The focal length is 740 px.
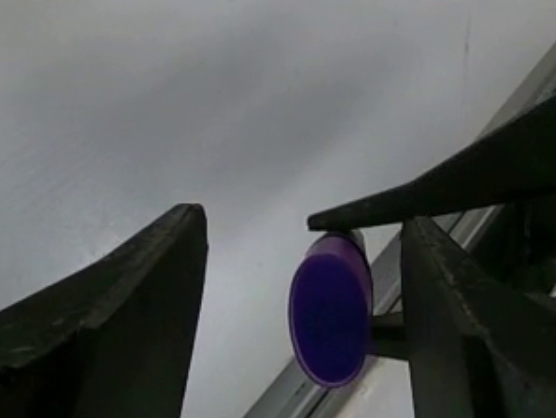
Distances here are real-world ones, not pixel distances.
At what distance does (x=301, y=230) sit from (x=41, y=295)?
1.151 ft

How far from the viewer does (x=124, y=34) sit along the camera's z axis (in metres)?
0.364

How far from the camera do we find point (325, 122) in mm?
458

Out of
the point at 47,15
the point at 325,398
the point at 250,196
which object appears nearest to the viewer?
the point at 47,15

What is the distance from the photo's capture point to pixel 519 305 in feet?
0.305

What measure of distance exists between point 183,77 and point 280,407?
0.659ft

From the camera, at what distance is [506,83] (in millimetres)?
595

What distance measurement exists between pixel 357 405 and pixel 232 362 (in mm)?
105

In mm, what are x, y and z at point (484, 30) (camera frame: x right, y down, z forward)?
(167, -144, 572)

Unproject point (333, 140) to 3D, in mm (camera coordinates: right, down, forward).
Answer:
(35, -44, 463)

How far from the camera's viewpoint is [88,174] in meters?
0.356

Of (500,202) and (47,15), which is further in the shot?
(47,15)

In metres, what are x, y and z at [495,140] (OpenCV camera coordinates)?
(0.045, -0.014, 0.150)

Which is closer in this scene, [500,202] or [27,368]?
[27,368]

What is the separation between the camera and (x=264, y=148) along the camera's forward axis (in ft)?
1.399

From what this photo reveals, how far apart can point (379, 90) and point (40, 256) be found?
0.825ft

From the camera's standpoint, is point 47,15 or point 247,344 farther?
point 247,344

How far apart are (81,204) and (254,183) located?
106 millimetres

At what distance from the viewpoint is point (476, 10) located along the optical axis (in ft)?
1.848

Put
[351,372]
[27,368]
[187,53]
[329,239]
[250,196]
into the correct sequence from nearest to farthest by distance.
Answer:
[27,368] < [351,372] < [329,239] < [187,53] < [250,196]

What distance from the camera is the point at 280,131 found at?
0.433 metres

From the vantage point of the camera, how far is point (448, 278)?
0.102 metres

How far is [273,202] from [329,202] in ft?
0.152
